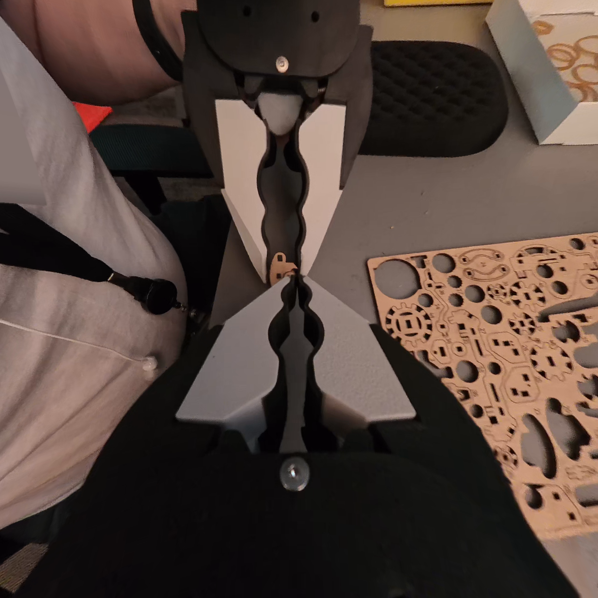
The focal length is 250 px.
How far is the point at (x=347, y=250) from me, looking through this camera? Approximately 18.8 centimetres.
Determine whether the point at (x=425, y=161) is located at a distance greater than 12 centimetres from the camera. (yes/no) Yes.
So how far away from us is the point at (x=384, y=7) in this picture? Approximately 28.9 centimetres.
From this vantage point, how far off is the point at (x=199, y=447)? Approximately 5.8 centimetres.
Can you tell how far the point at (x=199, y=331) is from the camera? Approximately 28.4 centimetres.
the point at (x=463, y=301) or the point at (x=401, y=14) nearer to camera The point at (x=463, y=301).
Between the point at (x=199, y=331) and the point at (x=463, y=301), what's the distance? Approximately 25.3 centimetres.
